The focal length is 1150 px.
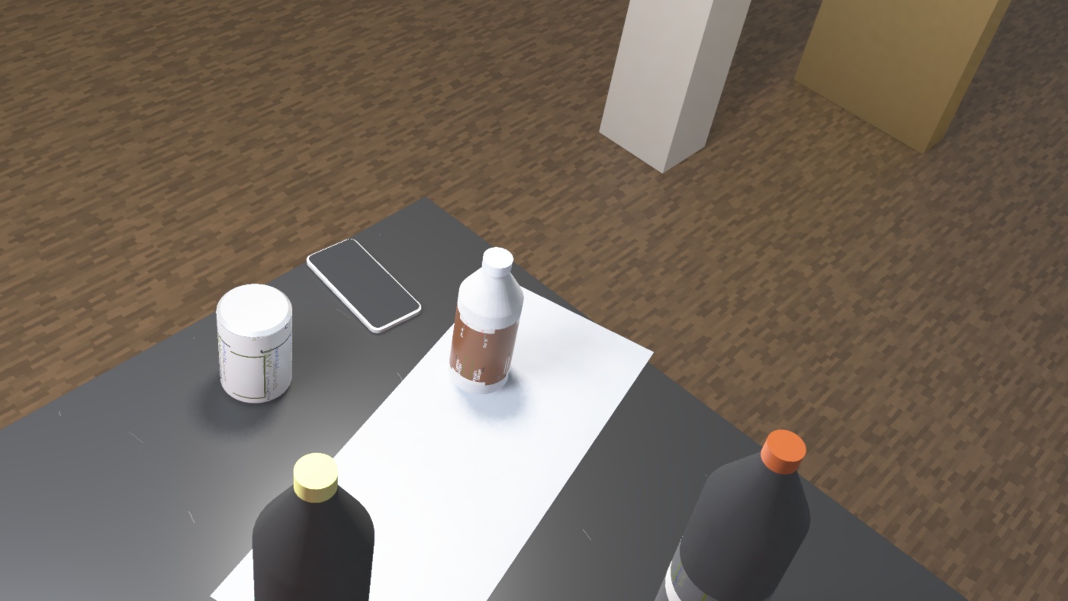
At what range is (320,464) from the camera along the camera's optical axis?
0.786 m

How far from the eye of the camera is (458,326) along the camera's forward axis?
1210mm

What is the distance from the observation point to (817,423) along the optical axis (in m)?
2.144

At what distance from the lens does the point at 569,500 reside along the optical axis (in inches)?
46.42

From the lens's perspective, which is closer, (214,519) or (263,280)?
(214,519)

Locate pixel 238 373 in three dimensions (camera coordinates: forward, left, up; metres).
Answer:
(1.170, 0.300, -0.074)

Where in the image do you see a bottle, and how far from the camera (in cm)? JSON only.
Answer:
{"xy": [486, 326], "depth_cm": 118.5}

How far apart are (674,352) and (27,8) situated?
1.723 m

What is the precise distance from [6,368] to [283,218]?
0.604m

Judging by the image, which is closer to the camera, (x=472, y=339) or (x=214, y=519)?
(x=214, y=519)

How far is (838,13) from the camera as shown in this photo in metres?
2.800

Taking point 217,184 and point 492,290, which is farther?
point 217,184

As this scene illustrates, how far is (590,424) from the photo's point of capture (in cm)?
125.4

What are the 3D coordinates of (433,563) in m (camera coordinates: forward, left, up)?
(1.103, 0.096, -0.252)

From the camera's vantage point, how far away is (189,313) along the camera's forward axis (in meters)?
2.102

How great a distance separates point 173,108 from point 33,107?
0.936 ft

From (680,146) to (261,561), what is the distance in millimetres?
1932

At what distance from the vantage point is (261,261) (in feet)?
7.298
